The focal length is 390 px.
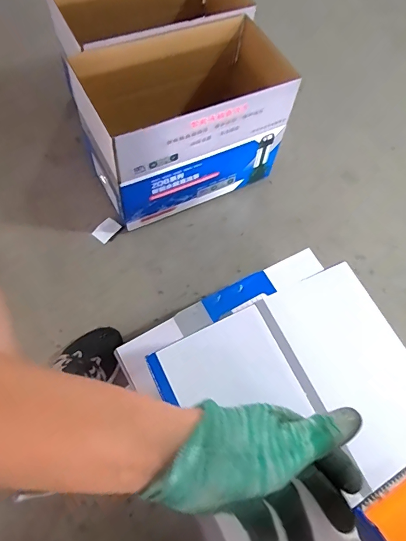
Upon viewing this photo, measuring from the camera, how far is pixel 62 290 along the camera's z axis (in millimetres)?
818

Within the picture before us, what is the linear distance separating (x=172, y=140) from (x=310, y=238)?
0.432m

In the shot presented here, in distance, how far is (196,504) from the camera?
24.8 centimetres

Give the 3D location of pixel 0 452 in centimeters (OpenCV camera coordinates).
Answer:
(-11.8, 10.6, 22.8)

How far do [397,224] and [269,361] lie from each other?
78.2 centimetres

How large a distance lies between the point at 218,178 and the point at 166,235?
17.7 centimetres

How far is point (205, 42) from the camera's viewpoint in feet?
2.710

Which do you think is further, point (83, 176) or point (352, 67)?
point (352, 67)

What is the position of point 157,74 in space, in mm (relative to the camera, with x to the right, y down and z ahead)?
(-99, -432, 857)

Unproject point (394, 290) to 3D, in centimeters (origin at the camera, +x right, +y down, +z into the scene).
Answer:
(44.1, 4.5, 89.7)

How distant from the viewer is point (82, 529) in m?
0.656

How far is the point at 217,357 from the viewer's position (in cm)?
37.3

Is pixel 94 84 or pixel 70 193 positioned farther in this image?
pixel 70 193

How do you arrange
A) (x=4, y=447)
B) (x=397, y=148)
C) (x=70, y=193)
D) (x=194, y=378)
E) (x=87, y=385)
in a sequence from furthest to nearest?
(x=397, y=148)
(x=70, y=193)
(x=194, y=378)
(x=87, y=385)
(x=4, y=447)

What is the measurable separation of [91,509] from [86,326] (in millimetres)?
330

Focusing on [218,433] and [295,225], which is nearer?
[218,433]

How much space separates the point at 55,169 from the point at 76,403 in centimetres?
81.3

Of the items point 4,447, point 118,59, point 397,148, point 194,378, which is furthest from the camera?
point 397,148

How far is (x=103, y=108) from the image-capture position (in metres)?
0.896

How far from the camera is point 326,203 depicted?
0.999m

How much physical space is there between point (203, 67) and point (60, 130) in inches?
15.07

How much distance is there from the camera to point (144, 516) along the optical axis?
673 mm

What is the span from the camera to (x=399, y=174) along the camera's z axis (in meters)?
1.040
